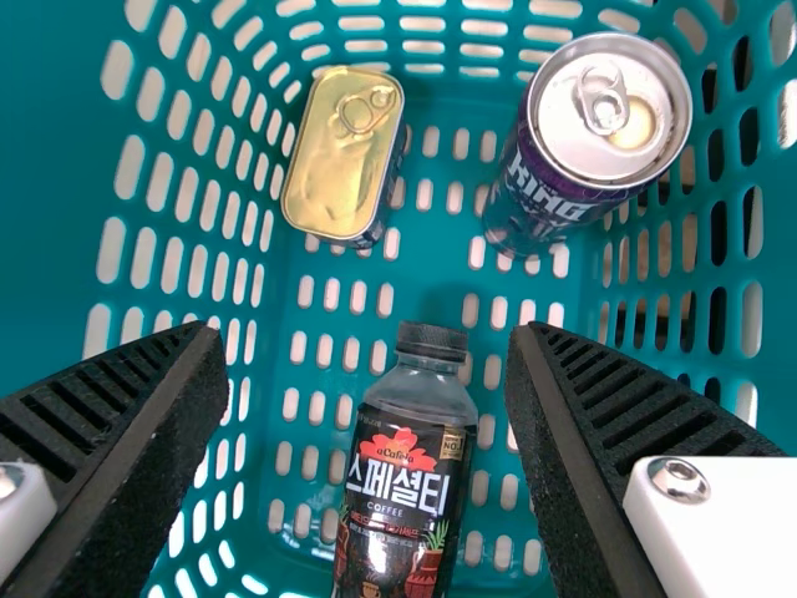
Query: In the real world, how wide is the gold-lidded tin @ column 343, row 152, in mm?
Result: Something like 56 mm.
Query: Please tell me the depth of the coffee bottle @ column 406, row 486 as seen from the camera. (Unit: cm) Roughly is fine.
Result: Its depth is about 24 cm.
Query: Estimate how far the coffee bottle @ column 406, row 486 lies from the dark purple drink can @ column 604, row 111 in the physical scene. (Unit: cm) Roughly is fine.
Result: My estimate is 19 cm.
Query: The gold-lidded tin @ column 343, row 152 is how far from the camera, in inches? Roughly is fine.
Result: Around 11 in.
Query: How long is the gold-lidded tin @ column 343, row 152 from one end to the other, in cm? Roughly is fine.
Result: Probably 11 cm.
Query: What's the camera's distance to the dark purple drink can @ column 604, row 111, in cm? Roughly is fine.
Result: Maybe 17 cm.
